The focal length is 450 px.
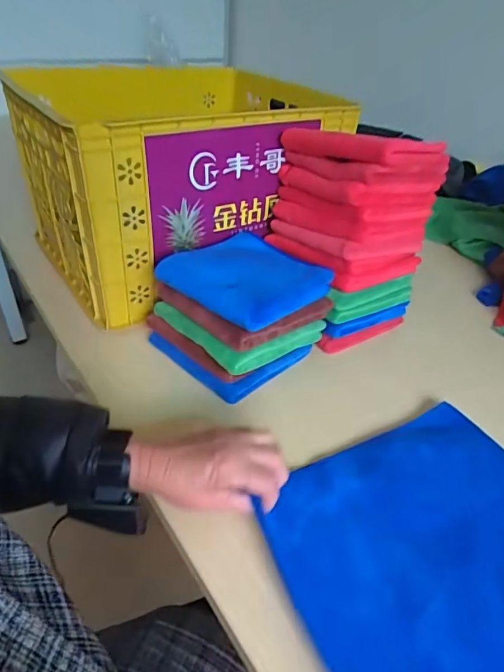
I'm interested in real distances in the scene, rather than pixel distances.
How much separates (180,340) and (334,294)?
0.225 m

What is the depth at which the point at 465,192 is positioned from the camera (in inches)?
51.03

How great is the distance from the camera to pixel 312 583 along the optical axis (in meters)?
0.389

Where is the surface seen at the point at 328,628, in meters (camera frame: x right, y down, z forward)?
(0.064, 0.243, 0.372)

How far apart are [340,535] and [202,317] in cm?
29.0

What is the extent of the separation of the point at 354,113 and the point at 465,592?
68.0 cm

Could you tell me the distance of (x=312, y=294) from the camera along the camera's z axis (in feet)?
1.926

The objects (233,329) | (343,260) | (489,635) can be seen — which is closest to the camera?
(489,635)

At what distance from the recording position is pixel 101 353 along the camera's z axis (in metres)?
0.680

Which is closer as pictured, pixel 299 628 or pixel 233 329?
pixel 299 628

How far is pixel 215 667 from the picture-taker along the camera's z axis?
0.455m

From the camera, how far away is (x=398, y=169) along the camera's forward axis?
1.996 ft

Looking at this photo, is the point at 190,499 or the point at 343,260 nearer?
the point at 190,499

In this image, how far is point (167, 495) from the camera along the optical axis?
399 millimetres

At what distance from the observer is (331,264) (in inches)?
24.36

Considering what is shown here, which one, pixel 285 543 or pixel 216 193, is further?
pixel 216 193

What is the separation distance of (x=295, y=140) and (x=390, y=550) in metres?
0.561

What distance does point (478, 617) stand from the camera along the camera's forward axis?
362mm

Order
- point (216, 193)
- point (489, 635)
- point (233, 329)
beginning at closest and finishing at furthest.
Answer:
point (489, 635) < point (233, 329) < point (216, 193)

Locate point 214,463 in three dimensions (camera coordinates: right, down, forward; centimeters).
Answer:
(-3.3, 11.3, 39.7)

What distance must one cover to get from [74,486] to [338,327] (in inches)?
15.81

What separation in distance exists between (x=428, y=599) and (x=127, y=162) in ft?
1.876

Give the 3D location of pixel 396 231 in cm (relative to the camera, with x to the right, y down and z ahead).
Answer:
(21.1, -15.2, 65.0)
